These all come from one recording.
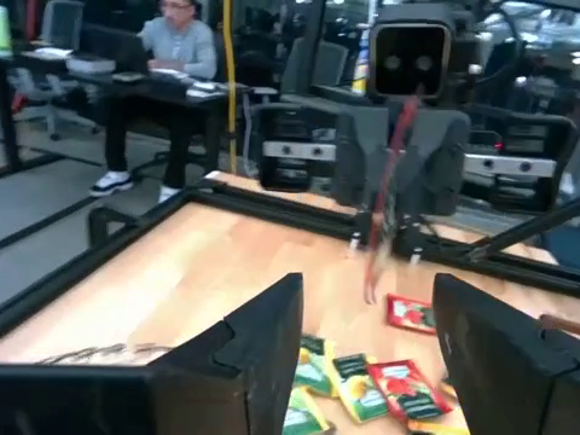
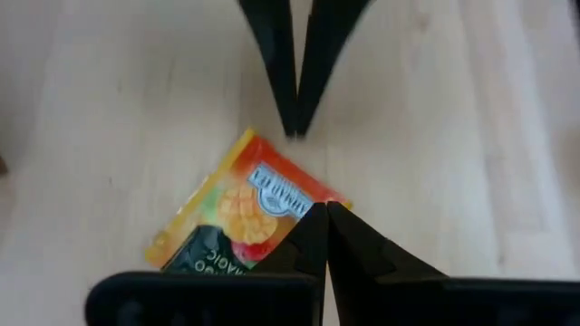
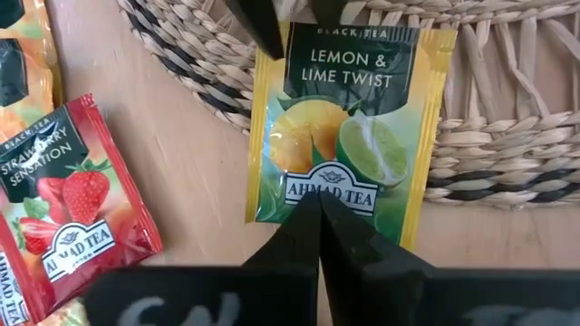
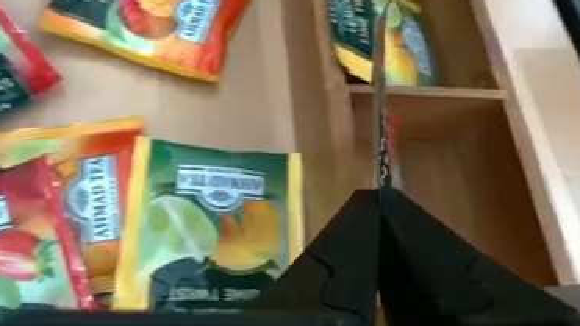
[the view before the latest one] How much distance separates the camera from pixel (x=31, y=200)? 121 millimeters
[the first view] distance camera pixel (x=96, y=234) 581 millimeters
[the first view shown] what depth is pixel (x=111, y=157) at 2567 millimeters
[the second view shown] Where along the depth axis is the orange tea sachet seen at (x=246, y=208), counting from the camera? 139 millimeters
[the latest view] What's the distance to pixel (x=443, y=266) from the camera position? 70 millimeters
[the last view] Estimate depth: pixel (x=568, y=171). 239 millimeters
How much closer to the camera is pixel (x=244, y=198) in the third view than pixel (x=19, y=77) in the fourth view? 81 millimeters
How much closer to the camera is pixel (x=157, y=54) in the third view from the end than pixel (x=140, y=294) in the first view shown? 329 millimeters
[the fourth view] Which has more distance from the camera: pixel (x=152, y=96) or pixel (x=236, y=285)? Pixel (x=152, y=96)
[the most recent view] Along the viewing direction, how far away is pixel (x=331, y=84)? 177 millimeters
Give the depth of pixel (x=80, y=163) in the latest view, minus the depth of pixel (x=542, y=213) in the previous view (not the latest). 89 millimeters
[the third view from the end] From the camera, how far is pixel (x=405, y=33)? 179 millimeters
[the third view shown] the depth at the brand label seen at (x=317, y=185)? 107 millimeters
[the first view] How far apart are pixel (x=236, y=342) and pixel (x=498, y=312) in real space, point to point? 50 millimeters
